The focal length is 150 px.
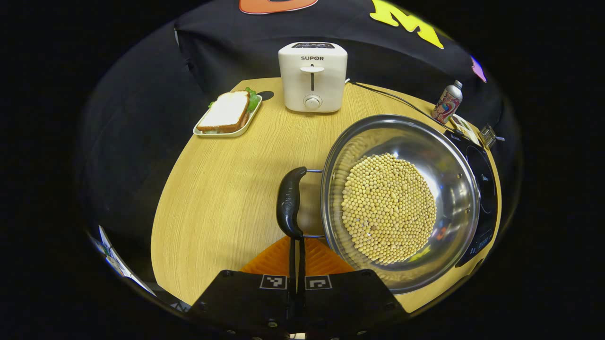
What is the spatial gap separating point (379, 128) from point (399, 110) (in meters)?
0.21

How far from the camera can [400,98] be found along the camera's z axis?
0.32m

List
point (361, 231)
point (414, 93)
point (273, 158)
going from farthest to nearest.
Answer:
1. point (414, 93)
2. point (273, 158)
3. point (361, 231)

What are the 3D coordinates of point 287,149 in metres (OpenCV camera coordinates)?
(-0.022, -0.040, 0.232)

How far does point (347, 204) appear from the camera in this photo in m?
0.18

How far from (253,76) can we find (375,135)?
17.81 inches

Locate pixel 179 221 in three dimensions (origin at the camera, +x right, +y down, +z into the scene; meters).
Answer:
(-0.191, 0.087, 0.168)

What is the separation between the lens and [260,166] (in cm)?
21.6

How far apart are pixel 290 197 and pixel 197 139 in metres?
0.26

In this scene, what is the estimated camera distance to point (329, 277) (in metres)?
0.06

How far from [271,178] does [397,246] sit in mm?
206

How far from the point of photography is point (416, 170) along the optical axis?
0.657 ft

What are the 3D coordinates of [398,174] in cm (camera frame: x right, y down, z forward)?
(15.0, 0.4, 19.9)

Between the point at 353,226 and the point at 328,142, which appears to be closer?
the point at 353,226

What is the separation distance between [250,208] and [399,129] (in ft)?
0.80

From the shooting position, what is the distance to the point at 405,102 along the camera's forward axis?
0.32 metres

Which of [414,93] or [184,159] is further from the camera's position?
[414,93]

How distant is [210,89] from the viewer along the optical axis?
1.361 feet

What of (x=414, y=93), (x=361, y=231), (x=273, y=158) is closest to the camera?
(x=361, y=231)

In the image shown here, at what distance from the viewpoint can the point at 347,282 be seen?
0.06 metres

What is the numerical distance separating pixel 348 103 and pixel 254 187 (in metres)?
0.28

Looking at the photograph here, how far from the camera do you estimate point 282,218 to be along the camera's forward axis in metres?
0.12
